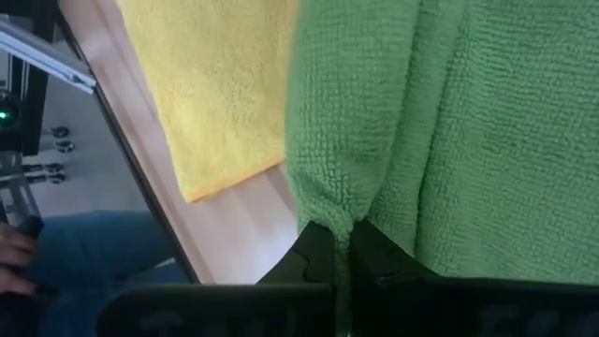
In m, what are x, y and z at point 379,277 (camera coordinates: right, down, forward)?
(0.016, 0.022, 0.061)

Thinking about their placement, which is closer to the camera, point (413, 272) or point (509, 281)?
point (509, 281)

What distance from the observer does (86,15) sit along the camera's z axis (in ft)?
0.964

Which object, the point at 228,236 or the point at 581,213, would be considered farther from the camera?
the point at 228,236

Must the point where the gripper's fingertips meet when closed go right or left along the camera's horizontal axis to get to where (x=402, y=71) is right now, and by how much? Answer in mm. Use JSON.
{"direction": "right", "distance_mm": 25}

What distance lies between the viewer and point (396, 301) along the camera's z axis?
2.01 inches

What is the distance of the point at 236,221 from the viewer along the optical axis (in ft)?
0.694

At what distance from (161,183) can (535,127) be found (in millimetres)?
258

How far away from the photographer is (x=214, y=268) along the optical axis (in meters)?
0.238

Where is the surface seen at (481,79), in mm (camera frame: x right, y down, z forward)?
(64, -32, 106)

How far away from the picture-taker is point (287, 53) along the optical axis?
0.508ft

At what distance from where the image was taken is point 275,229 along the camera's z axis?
0.190 metres

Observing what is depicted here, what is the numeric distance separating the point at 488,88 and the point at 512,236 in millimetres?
54

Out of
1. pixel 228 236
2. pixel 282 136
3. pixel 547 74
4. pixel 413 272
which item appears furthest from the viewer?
pixel 228 236

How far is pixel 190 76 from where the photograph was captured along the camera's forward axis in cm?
20.7

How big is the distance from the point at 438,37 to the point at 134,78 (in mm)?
248

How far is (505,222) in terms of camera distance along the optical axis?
0.110 metres

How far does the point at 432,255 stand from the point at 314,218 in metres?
0.056

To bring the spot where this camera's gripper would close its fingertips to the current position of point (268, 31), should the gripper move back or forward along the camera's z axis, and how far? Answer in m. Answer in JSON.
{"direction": "forward", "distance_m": 0.052}

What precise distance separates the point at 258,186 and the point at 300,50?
10.8 centimetres

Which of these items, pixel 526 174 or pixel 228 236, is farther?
pixel 228 236

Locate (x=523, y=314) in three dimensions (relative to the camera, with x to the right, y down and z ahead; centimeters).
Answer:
(2.7, 1.7, 3.6)

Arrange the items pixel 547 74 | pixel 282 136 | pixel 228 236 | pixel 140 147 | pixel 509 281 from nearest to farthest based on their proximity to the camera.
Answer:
pixel 509 281 < pixel 547 74 < pixel 282 136 < pixel 228 236 < pixel 140 147

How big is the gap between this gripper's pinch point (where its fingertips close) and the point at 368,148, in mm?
30

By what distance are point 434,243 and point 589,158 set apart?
0.182 feet

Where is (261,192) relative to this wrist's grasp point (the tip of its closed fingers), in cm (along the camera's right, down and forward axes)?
(-3.4, -0.4, 8.2)

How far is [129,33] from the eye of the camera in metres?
0.244
